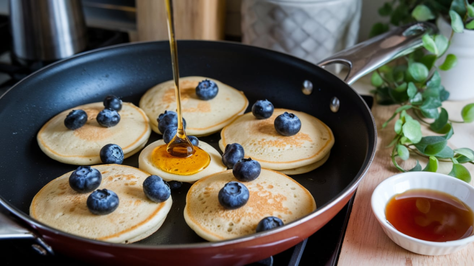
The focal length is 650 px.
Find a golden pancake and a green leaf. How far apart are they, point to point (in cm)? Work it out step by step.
Golden pancake: at (106, 225), depth ≈ 38.3 cm
Green leaf: at (431, 145), depth ≈ 44.7 cm
Difference in the image plane ≈ 21.4 cm
Depth difference = 44.7 − 38.3 = 6.4 cm
Total distance = √(difference in the image plane² + depth difference²) = √(21.4² + 6.4²) = 22.3 cm
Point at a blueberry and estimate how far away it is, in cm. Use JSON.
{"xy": [102, 202], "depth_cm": 38.3}
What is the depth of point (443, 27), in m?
0.518
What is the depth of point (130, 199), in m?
0.401
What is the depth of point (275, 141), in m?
0.452
